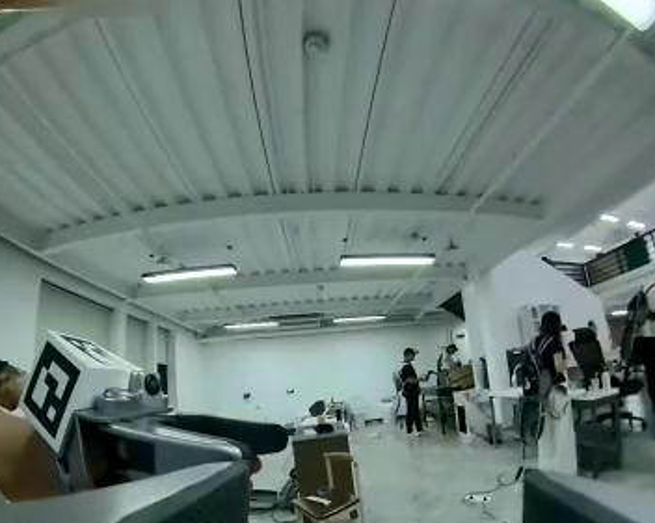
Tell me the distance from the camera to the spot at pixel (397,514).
158 centimetres
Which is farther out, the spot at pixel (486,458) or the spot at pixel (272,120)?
The spot at pixel (486,458)
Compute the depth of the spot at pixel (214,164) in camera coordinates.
219 centimetres
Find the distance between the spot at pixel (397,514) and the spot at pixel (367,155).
287 centimetres
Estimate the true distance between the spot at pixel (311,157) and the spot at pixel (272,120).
44 centimetres
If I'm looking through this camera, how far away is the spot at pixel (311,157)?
220 centimetres
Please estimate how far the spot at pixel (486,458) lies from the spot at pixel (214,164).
396 centimetres
